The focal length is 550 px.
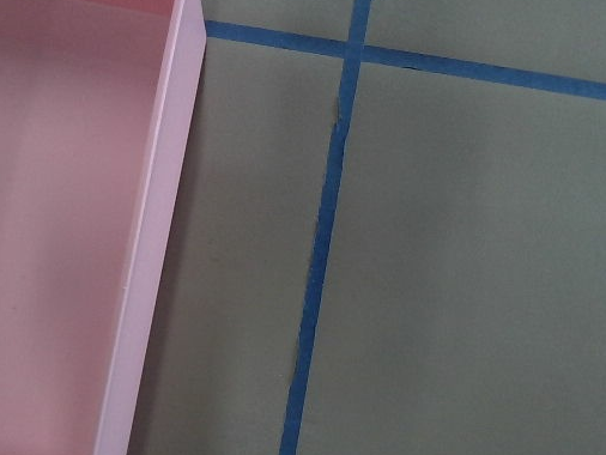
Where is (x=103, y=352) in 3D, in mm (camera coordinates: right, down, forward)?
(-120, 75, 329)

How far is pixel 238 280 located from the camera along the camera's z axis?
335mm

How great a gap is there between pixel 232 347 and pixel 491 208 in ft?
0.585

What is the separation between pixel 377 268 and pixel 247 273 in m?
0.079

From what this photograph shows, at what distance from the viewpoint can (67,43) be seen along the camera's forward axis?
331mm

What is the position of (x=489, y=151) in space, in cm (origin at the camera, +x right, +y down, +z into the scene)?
(11.3, -4.6, 34.0)

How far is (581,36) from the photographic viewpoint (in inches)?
13.50

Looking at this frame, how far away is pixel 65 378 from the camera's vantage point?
32.8 cm

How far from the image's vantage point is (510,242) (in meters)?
0.340

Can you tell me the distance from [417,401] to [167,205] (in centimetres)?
18.9

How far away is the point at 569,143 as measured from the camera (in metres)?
0.342

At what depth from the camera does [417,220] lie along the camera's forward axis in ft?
1.111

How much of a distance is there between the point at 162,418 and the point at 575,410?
25.1cm

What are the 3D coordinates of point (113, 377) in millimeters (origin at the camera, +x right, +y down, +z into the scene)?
(-82, 65, 237)

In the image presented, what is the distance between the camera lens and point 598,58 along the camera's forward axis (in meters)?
0.343

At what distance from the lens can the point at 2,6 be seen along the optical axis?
0.331m

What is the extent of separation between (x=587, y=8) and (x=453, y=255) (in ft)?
0.563
